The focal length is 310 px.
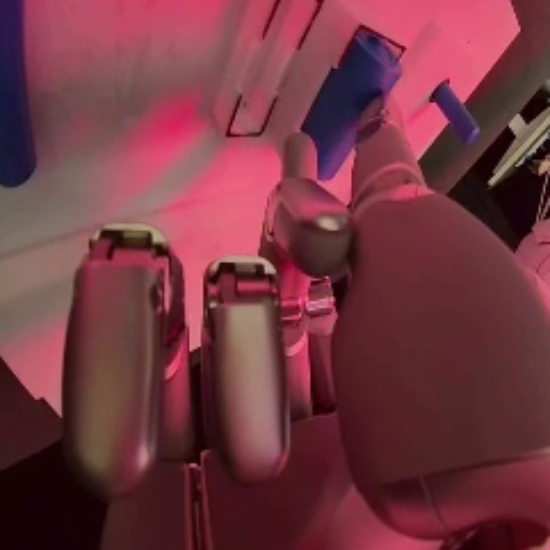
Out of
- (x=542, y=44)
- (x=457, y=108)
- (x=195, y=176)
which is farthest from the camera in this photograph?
(x=542, y=44)

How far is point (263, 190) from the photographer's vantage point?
18.3 centimetres

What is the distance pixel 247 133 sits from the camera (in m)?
0.12

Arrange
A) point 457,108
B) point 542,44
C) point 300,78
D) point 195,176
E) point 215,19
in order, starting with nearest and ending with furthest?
1. point 215,19
2. point 300,78
3. point 195,176
4. point 457,108
5. point 542,44

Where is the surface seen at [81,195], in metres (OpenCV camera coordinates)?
(-0.078, -0.022, 0.110)

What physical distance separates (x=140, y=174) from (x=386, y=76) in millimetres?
106

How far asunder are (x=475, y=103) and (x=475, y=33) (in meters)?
0.15

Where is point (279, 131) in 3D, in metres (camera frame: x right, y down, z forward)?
(0.001, -0.050, 0.130)

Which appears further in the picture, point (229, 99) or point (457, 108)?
point (457, 108)

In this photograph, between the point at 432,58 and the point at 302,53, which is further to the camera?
the point at 432,58

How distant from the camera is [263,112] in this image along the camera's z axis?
119mm

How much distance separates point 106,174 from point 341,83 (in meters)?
0.10

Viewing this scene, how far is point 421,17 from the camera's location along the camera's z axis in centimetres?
12.8

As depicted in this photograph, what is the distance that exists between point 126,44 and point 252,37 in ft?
0.13

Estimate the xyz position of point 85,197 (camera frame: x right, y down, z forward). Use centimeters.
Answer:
(-7.7, -2.2, 11.3)

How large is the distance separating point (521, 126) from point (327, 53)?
160.3 centimetres

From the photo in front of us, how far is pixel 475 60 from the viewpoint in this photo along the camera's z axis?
19.3 centimetres

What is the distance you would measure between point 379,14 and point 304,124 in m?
0.06

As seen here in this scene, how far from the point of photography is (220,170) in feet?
0.49

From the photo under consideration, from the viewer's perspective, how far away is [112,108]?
93 mm

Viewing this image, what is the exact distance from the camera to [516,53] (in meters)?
0.23

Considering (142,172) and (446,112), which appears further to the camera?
(446,112)

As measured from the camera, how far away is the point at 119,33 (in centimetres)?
7.5
